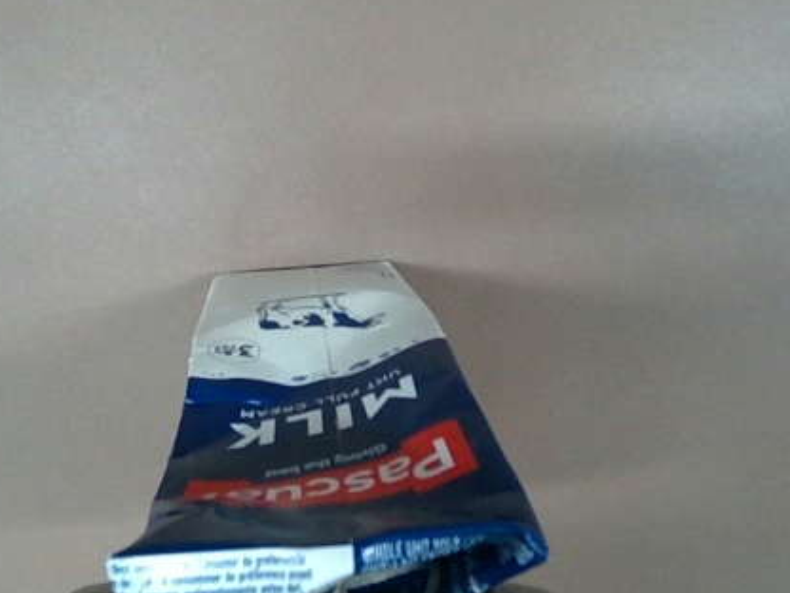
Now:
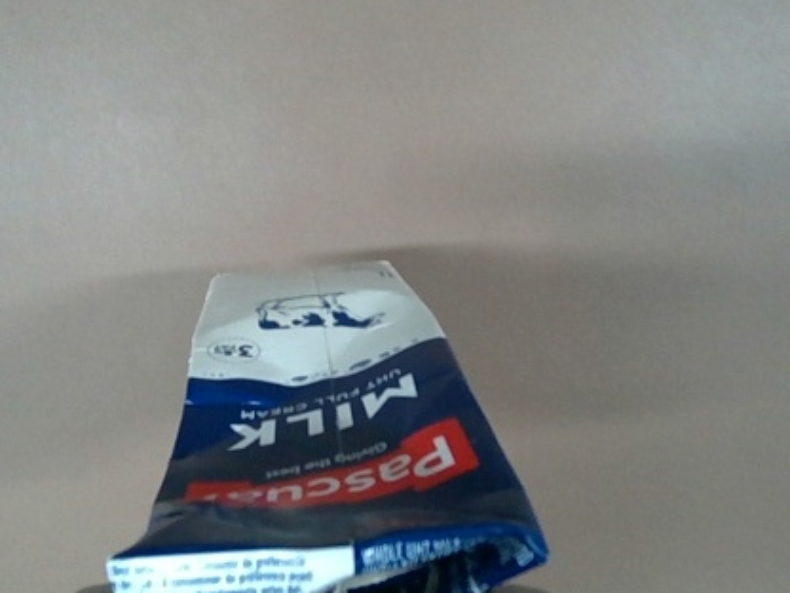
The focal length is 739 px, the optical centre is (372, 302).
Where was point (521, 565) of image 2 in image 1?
on the gripper
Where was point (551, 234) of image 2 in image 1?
[695, 346]
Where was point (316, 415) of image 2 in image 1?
moved
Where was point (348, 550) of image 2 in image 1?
moved
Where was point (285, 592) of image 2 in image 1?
moved
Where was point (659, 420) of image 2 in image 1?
out of view
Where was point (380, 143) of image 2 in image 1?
[484, 227]
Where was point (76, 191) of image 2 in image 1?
[89, 279]
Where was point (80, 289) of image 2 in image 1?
[91, 403]
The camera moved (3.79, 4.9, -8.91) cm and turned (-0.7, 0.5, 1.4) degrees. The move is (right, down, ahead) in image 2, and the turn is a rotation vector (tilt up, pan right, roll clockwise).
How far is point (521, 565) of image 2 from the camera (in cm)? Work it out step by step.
Match in image 1: it moves with the camera, so can't triangulate
Estimated depth ≈ 11.5 cm
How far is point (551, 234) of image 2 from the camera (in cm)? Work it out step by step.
Match in image 1: (695, 346)
Lens distortion: small
With the camera's turn undone = (695, 346) rotated by (0.7, -0.5, -1.4) degrees = (688, 329)
Disparity in x = 688 - 551 = 137 px
Pixels from centre = 688 - 372 = 316 px
Depth = (focal length * move right - pixels from centre * move ahead) / disparity = (739 * 3.79 - 316 * (-8.91)) / 137 = (2800.81 - (-2815.56)) / 137 = 5616.37 / 137 = 41.0 cm
